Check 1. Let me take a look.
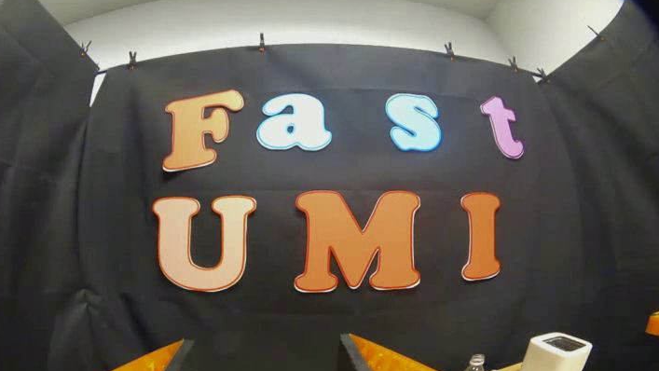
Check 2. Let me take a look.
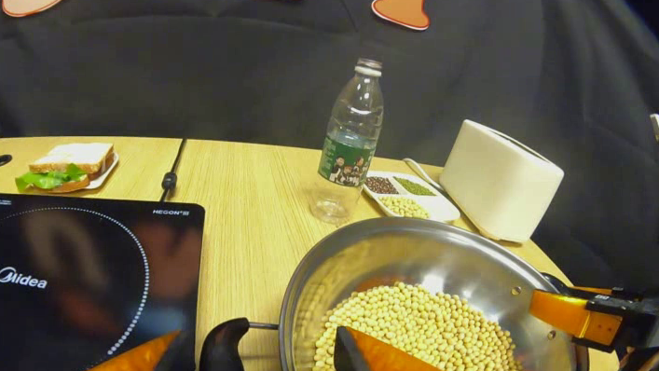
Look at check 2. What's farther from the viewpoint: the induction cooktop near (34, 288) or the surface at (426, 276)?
surface at (426, 276)
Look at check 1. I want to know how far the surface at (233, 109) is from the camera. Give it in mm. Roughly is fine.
937
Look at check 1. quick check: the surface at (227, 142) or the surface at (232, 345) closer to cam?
surface at (232, 345)
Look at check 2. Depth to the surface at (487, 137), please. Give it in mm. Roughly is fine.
421
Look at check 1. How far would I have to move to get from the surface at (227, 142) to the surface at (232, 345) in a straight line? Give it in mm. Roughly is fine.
698
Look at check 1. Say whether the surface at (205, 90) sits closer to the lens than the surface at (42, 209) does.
no
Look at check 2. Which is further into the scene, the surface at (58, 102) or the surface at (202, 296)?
surface at (58, 102)
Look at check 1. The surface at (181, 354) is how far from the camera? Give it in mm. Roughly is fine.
103
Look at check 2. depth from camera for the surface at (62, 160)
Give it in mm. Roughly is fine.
262
